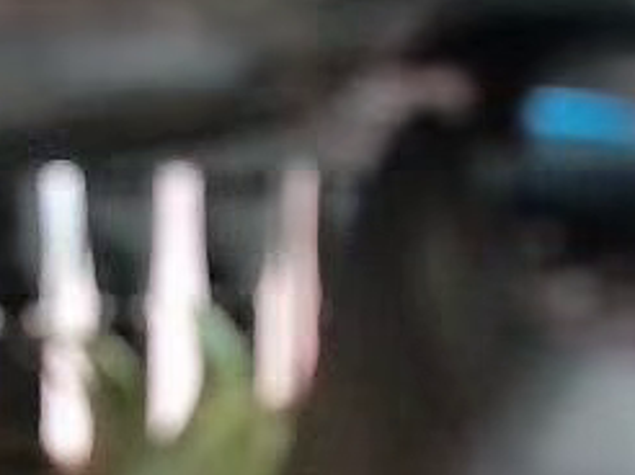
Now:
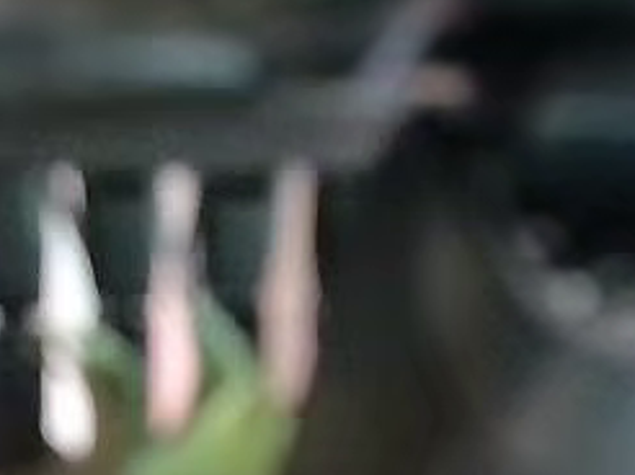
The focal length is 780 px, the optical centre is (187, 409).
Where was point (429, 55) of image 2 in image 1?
on the gripper
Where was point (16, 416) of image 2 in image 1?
on the gripper
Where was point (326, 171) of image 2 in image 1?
on the gripper
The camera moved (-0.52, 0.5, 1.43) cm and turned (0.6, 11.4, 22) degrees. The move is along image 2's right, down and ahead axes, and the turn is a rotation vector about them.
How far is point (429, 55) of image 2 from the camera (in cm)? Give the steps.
Same point in image 1: it moves with the camera, so can't triangulate
Depth ≈ 5.1 cm
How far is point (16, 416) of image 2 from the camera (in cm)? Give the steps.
Same point in image 1: it moves with the camera, so can't triangulate
Depth ≈ 12.2 cm
